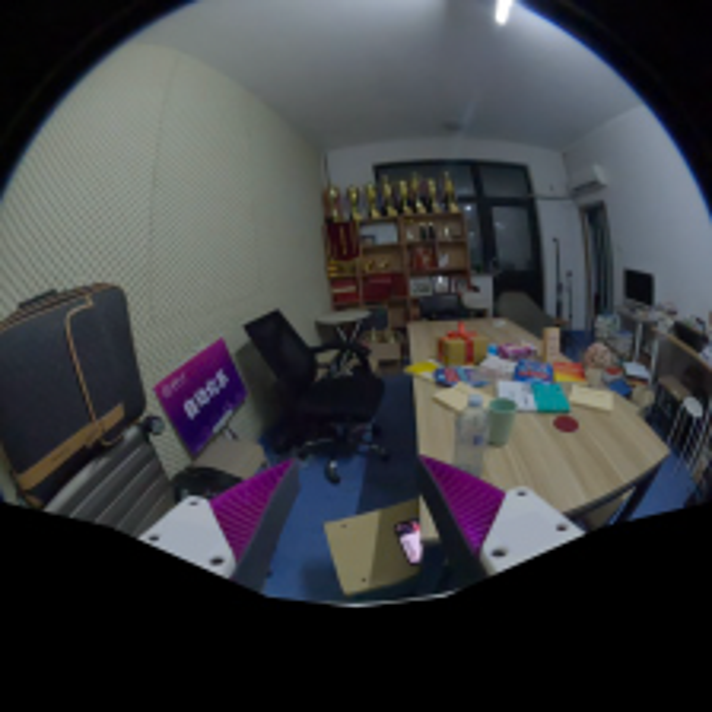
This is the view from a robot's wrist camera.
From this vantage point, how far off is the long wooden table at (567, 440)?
0.57m

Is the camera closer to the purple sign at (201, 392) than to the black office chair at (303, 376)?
Yep

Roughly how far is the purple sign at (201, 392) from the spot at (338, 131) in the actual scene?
3.31m

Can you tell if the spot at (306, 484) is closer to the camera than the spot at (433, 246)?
Yep

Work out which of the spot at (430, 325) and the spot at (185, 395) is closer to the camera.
The spot at (185, 395)

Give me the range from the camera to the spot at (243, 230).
1.71m

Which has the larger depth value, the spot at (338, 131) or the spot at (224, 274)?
The spot at (338, 131)

